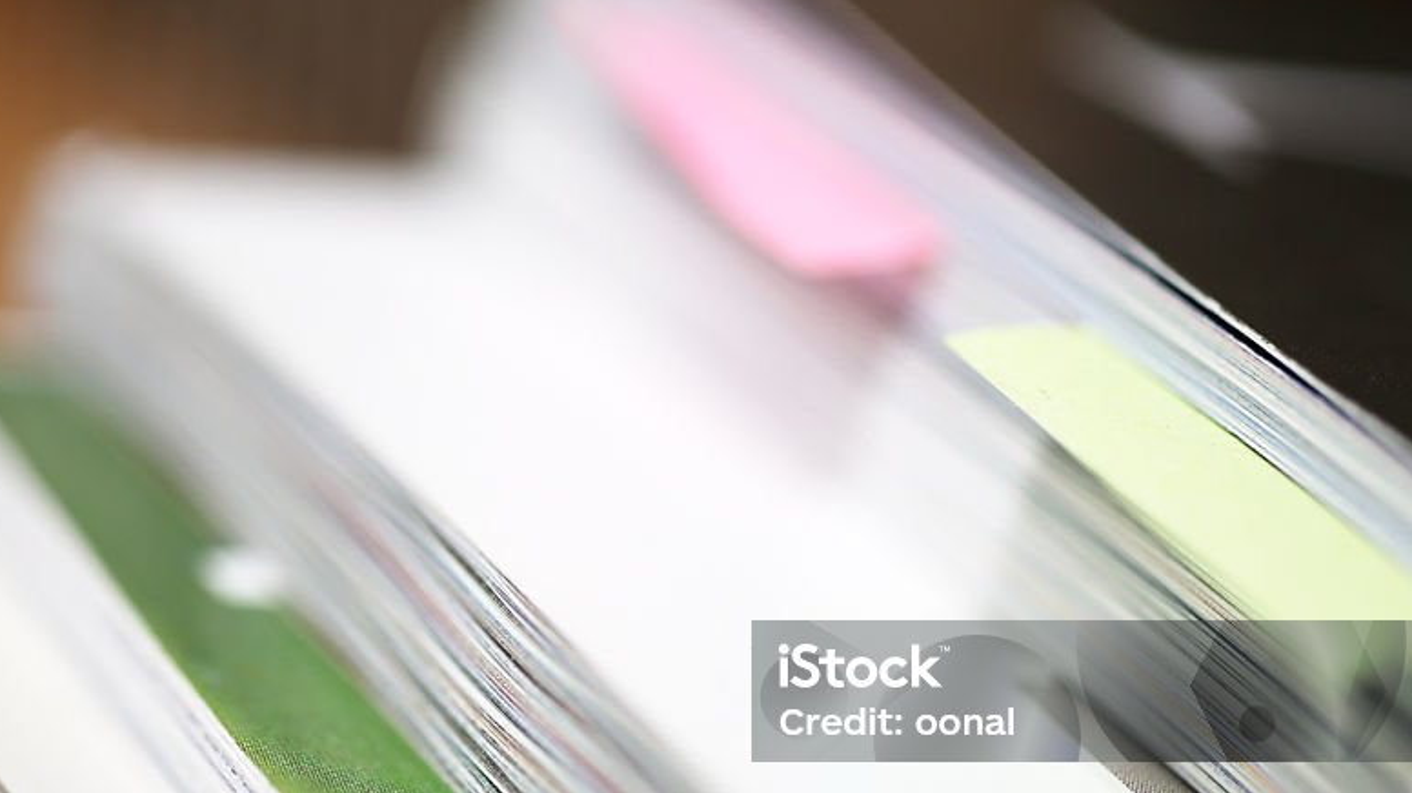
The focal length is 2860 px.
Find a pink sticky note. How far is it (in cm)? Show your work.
Location: (757, 159)
Endpoints: (572, 13), (910, 277)
Span in the image = √((910 - 572)² + (277 - 13)²) = 429 px
Actual span ≈ 3.9 cm
Distance = focal length × actual span / span in the image = 2860 × 3.9 / 429 = 26.0 cm
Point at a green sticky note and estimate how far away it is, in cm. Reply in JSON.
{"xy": [1198, 481], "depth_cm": 21.2}
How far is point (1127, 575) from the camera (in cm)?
21.7
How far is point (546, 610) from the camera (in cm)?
21.1
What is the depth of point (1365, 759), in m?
0.204
